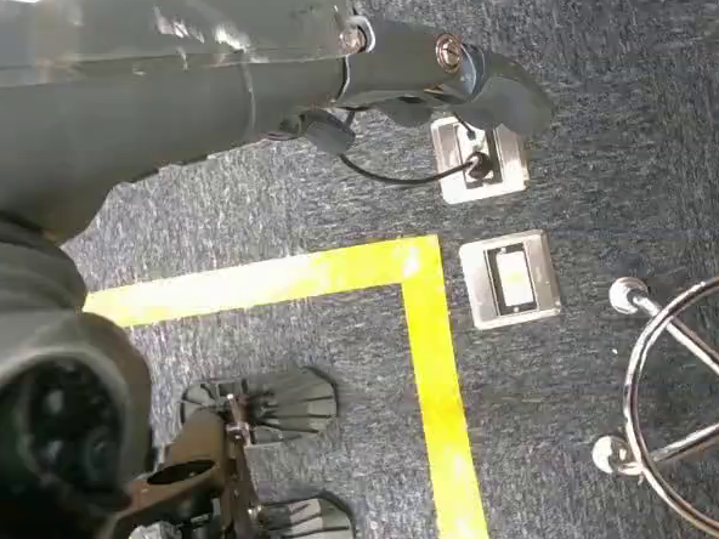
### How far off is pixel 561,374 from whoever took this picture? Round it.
0.68 m

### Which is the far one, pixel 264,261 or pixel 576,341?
pixel 264,261

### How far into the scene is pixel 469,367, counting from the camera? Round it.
0.72 m

